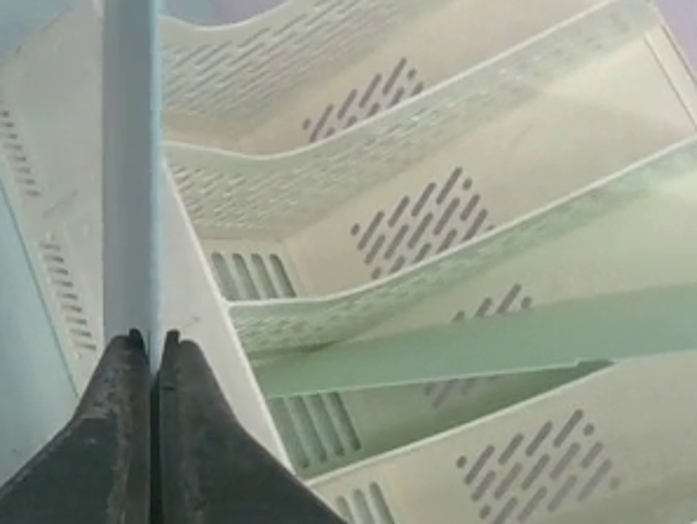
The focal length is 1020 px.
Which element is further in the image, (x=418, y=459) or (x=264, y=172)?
(x=418, y=459)

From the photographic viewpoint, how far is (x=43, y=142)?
1.531ft

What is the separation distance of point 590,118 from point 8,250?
344mm

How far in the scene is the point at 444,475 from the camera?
649 mm

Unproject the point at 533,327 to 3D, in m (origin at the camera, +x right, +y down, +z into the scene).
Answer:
(0.098, 0.036, 0.585)

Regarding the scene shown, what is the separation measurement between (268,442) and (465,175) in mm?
286

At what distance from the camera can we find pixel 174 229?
431 mm

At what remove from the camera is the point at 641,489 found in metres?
0.599

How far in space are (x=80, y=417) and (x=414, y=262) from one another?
0.558m

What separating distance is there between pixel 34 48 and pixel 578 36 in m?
0.299

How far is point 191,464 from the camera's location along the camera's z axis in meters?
0.094

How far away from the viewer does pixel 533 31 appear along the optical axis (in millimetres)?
630

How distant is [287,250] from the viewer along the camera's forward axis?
68.9cm

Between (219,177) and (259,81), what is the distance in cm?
7.4

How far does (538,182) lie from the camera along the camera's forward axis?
24.75 inches

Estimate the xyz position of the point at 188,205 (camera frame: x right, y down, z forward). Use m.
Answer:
(-0.097, -0.034, 0.596)

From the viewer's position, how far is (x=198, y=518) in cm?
8.1

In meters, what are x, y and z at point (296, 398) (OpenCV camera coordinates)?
(-0.034, 0.082, 0.614)
